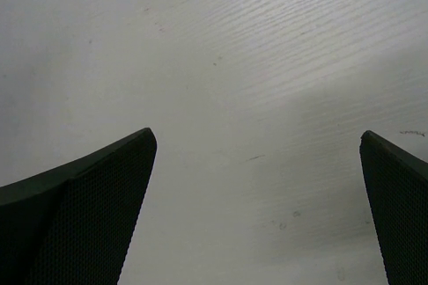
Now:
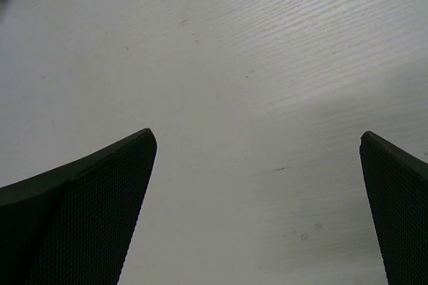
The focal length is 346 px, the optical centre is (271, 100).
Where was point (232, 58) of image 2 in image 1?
[199, 45]
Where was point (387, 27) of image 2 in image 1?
[356, 4]
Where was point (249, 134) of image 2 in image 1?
[221, 123]
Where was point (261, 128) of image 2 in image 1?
[233, 117]
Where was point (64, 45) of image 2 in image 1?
[24, 42]
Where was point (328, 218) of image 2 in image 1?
[306, 205]
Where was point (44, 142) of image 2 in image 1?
[10, 145]
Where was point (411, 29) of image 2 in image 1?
[380, 4]
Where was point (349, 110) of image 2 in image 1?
[321, 92]
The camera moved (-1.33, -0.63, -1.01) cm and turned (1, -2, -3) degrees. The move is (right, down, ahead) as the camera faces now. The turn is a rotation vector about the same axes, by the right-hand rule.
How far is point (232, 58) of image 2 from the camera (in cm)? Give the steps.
In image 1: (199, 45)
Lens distortion: small
With the camera's turn undone = (199, 45) rotated by (-1, 2, 3) degrees = (214, 48)
Parallax in x = 214 - 232 = -18 px
Pixels from centre = 214 - 271 = -57 px
Depth = (focal length × move right - pixels from centre × move ahead) / parallax = (346 × (-1.33) - (-57) × (-1.01)) / (-18) = (-460.18 - 57.57) / (-18) = -517.75 / (-18) = 28.8 cm
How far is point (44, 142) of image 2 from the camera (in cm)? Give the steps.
In image 1: (10, 145)
Lens distortion: too large to triangulate
Depth by eye ≈ 36.5 cm
